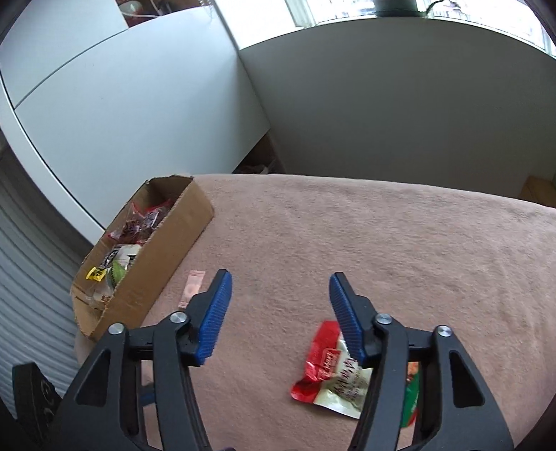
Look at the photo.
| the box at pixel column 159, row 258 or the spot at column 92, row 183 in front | box at pixel column 159, row 258 |
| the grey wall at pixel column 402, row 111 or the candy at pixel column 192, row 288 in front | candy |
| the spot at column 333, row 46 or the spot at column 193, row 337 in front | spot at column 193, row 337 |
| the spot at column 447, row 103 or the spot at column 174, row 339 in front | spot at column 174, row 339 |
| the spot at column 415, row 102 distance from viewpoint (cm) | 43.3 |
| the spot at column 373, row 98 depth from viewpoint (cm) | 49.2 |
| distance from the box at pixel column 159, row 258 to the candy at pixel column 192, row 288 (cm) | 5.5 |
